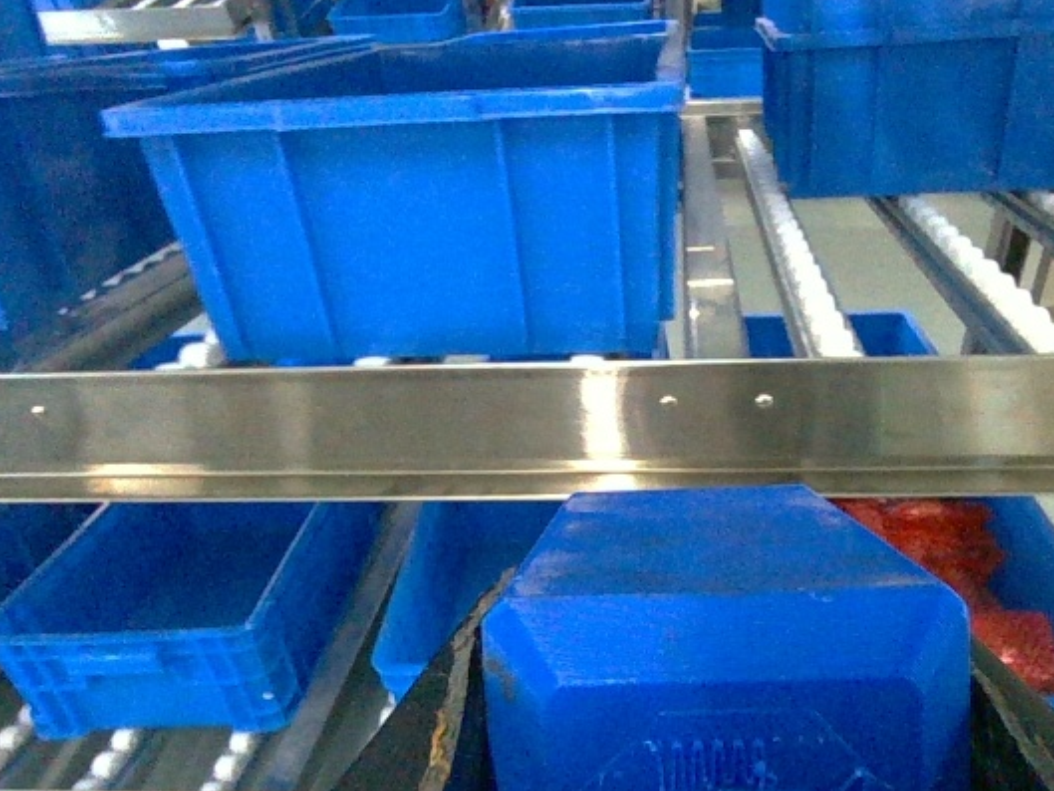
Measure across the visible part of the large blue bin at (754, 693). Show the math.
Actual size ≈ 4.5 cm
Opposite edges: (487, 693), (969, 693)
Size in pixels = 969 − 487 = 482 px
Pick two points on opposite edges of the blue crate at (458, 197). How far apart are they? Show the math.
Actual size ≈ 32.5 cm
Opposite edges: (169, 213), (676, 186)
Size in pixels = √((676 − 169)² + (213 − 186)²) = 508 px
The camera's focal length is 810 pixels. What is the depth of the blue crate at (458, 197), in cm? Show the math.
Distance = focal length × actual size / size in pixels = 810 × 32.5 / 508 = 51.8 cm
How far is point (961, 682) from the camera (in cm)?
7.4
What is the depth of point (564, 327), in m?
0.546
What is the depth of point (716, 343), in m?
0.519
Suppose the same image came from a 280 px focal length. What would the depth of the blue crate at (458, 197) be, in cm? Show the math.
Distance = focal length × actual size / size in pixels = 280 × 32.5 / 508 = 17.9 cm
